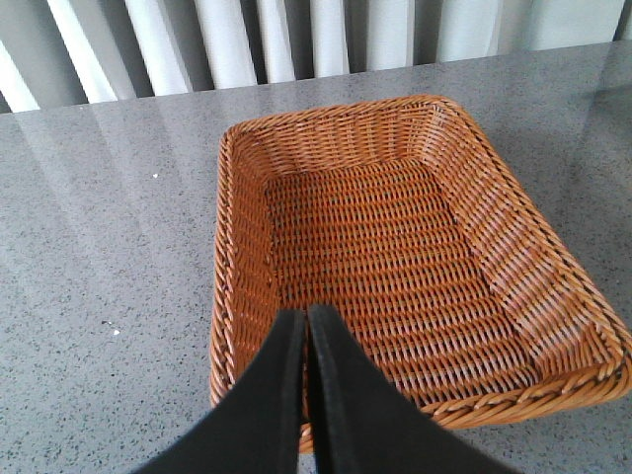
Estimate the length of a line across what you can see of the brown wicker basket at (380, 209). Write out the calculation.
Actual size ≈ 24.9 cm
Edge pixels: (216, 251), (581, 268)
Apparent size = √((581 - 216)² + (268 - 251)²) = 365 px
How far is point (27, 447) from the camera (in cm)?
32.5
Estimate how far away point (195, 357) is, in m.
0.366
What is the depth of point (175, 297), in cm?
41.2
